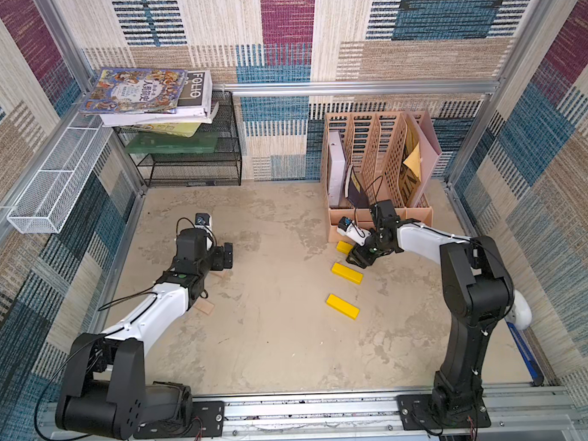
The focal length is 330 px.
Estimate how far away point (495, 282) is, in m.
0.55
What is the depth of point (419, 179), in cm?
94.0
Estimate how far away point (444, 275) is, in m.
0.57
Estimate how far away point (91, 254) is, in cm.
96.2
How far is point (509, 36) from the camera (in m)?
0.87
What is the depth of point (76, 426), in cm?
42.2
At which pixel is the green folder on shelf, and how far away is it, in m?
(199, 143), 1.020 m
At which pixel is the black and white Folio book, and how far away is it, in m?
(195, 105), 0.810 m
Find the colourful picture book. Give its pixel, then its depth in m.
(113, 91), 0.830 m
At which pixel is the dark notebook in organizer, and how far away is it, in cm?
(358, 194), 109.9 cm
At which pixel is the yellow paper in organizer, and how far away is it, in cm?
(413, 161), 92.3 cm
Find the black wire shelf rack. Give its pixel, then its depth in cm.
(223, 167), 121.2 cm
